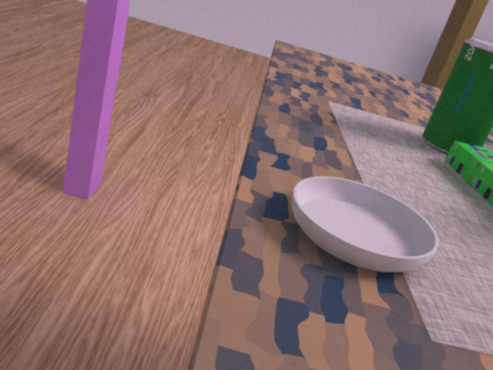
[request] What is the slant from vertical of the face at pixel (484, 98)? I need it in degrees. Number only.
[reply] 0
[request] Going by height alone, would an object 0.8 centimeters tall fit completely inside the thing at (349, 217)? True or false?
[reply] true
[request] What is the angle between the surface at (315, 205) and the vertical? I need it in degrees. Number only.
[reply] 90
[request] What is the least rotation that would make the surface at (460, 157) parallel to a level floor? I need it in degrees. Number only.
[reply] 90
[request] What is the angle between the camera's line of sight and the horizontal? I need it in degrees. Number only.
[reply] 25
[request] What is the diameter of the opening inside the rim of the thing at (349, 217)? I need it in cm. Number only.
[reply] 9.4
